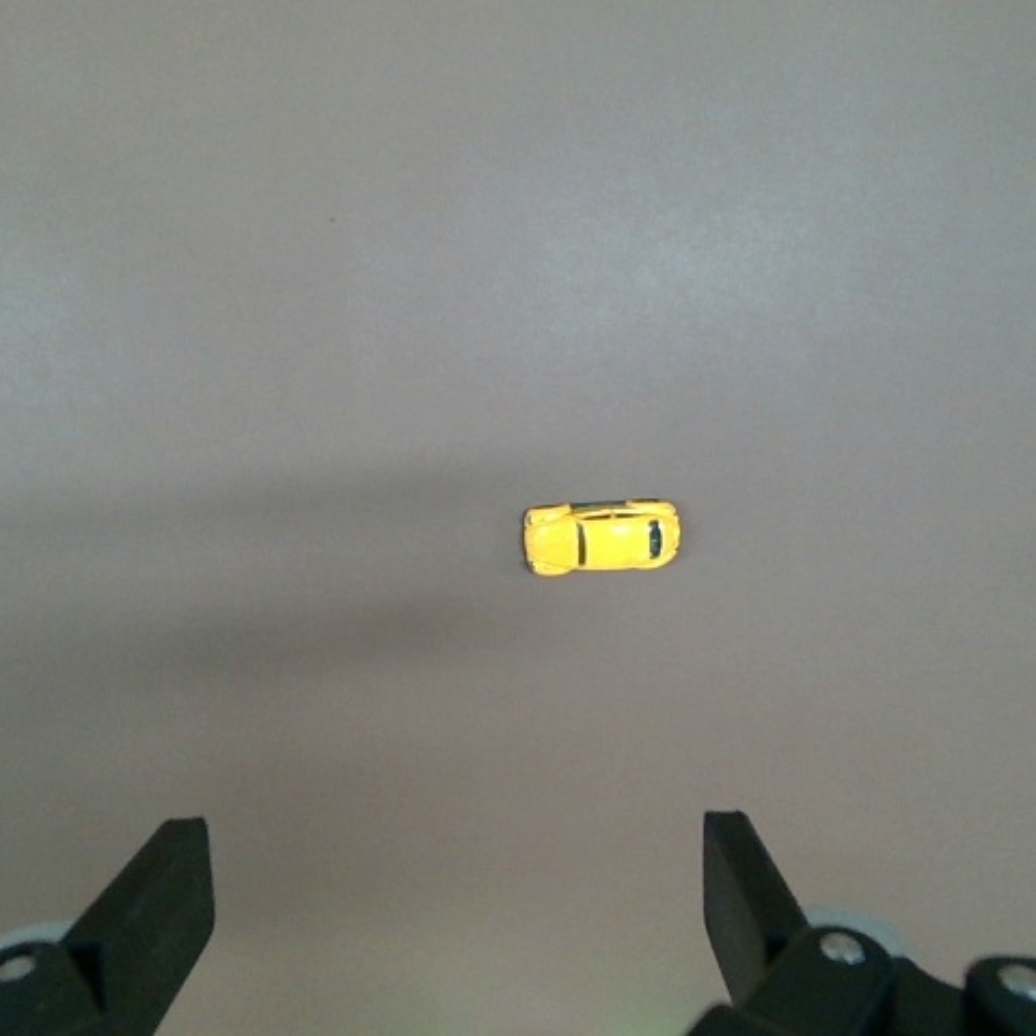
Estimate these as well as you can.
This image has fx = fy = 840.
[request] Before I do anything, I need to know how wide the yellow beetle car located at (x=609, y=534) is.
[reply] Best guess: 4.6cm.
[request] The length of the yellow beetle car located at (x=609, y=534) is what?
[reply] Approximately 10.6cm.
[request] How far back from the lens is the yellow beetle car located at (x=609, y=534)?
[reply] The camera is 56.0cm from the yellow beetle car located at (x=609, y=534).
